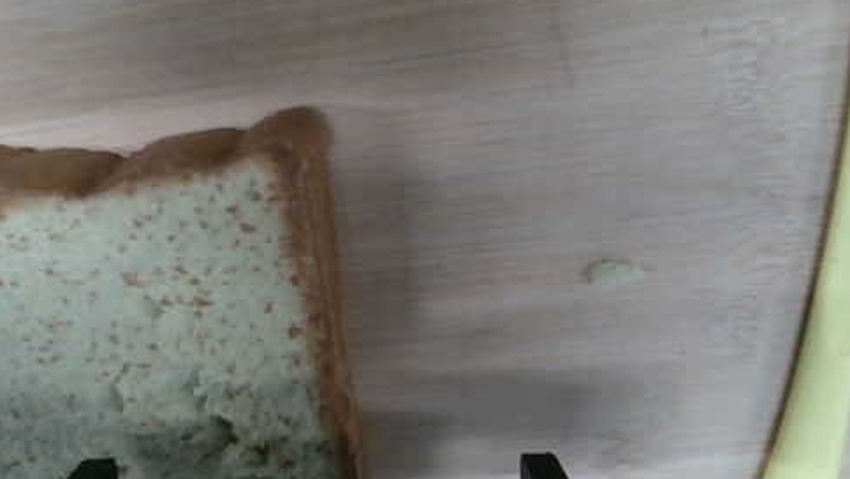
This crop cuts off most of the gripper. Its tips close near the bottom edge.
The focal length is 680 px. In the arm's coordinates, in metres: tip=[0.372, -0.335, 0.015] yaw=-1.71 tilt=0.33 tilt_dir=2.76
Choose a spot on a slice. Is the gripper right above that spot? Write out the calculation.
Slice: at (64, 356)
Where the gripper would land: (321, 465)
Offset right in the image ≈ -0.053 m
Offset up in the image ≈ 0.036 m
Image right, in the arm's axes = (cos(yaw), sin(yaw)) = (cos(-1.71), sin(-1.71)) = (-0.139, -0.990)
Image up, in the arm's axes = (-sin(yaw), cos(yaw)) = (0.990, -0.139)
Move = offset right · image right + offset up · image up = -0.053 · (-0.139, -0.990) + 0.036 · (0.990, -0.139) = (0.043, 0.047) m
Target = tip + move = (0.372, -0.335) + (0.043, 0.047) = (0.415, -0.288) m
Length of the move = √(0.043² + 0.047²) = 0.064 m
Lined up (within 0.02 m)? 0.064 ≥ 0.02, so no
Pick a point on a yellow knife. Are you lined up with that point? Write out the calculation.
Yellow knife: at (838, 321)
Where the gripper would land: (321, 465)
Offset right in the image ≈ 0.114 m
Offset up in the image ≈ 0.040 m
Image right, in the arm's axes = (cos(yaw), sin(yaw)) = (cos(-1.71), sin(-1.71)) = (-0.139, -0.990)
Image up, in the arm's axes = (-sin(yaw), cos(yaw)) = (0.990, -0.139)
Move = offset right · image right + offset up · image up = 0.114 · (-0.139, -0.990) + 0.040 · (0.990, -0.139) = (0.024, -0.118) m
Target = tip + move = (0.372, -0.335) + (0.024, -0.118) = (0.396, -0.453) m
Length of the move = √(0.024² + (-0.118)²) = 0.120 m
Lined up (within 0.02 m)? 0.120 ≥ 0.02, so no
